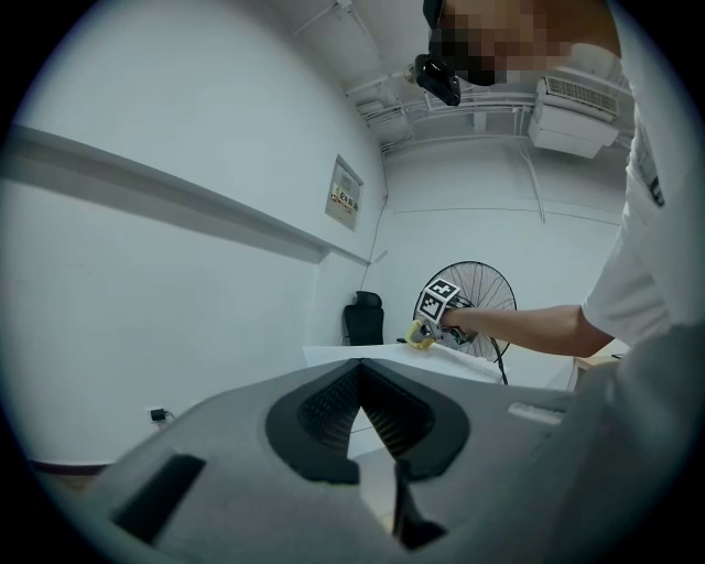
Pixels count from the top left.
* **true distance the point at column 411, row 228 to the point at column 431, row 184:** 0.59 meters
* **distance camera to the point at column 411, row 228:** 1.74 meters
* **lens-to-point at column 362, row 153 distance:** 1.49 meters
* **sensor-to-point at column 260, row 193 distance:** 0.73 meters
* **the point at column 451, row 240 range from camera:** 1.52 meters
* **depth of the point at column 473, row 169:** 1.42 meters
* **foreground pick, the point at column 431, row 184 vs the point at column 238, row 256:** the point at column 238, row 256
